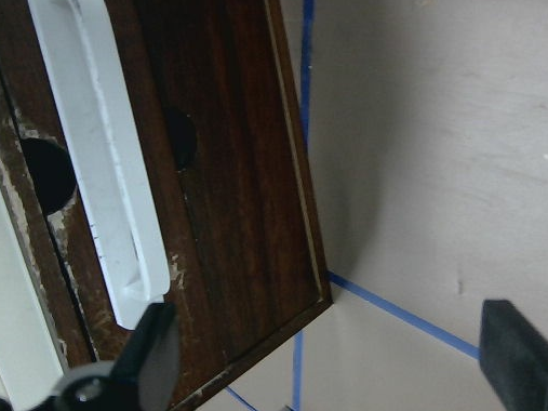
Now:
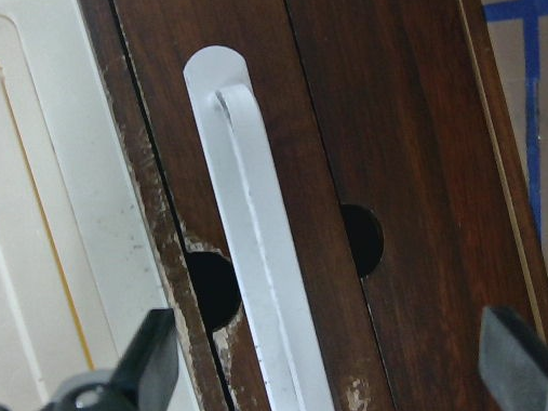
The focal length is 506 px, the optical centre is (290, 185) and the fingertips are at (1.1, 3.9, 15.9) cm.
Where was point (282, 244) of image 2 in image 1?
[127, 127]
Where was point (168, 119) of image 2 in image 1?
[0, 4]
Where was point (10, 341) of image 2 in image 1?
out of view
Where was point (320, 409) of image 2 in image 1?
[158, 267]
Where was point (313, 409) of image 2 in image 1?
[153, 267]
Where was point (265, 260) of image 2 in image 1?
[112, 139]
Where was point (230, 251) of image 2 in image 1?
[66, 139]
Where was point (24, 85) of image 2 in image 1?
out of view
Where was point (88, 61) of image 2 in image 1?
out of view
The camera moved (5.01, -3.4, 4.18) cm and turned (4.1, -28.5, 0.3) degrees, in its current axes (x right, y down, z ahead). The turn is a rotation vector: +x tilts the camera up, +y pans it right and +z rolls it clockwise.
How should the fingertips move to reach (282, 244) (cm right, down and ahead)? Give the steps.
Match in image 1: (127, 127)
Lens distortion: small
Corrected for the turn = (127, 127) rotated by (-4.1, 28.5, -0.3) degrees = (385, 166)
Parallax in x = 385 − 282 = 103 px
Pixels from centre = 385 − 290 = 95 px
Depth = (focal length × move right − pixels from centre × move ahead) ÷ parallax = (506 × 5.01 − 95 × 4.18) ÷ 103 = (2535.06 − 397.1) ÷ 103 = 2137.96 ÷ 103 = 20.8 cm
Right of the camera = (x − centre x) × depth ÷ focal length = (282 − 290) × 20.8 ÷ 506 = -0.3 cm
Down from the camera = (y − centre y) × depth ÷ focal length = (244 − 185) × 20.8 ÷ 506 = 2.4 cm
Offset = (right, down, depth) − fingertips = (-0.3, 2.4, 20.8) − (1.1, 3.9, 15.9) = (-1.4, -1.5, 4.9) cm
Between the fingers? no
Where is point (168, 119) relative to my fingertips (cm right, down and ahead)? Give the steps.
Match in image 1: (0, 4)
Lens distortion: small
Corrected for the turn = (0, 4) rotated by (-4.1, 28.5, -0.3) degrees = (280, 66)
Parallax in x = 280 − 168 = 112 px
Pixels from centre = 280 − 290 = -10 px
Depth = (focal length × move right − pixels from centre × move ahead) ÷ parallax = (506 × 5.01 − (-10) × 4.18) ÷ 112 = (2535.06 − (-41.8)) ÷ 112 = 2576.86 ÷ 112 = 23.0 cm
Right of the camera = (x − centre x) × depth ÷ focal length = (168 − 290) × 23.0 ÷ 506 = -5.5 cm
Down from the camera = (y − centre y) × depth ÷ focal length = (119 − 185) × 23.0 ÷ 506 = -3.0 cm
Offset = (right, down, depth) − fingertips = (-5.5, -3.0, 23.0) − (1.1, 3.9, 15.9) = (-6.6, -6.9, 7.1) cm
Between the fingers? no
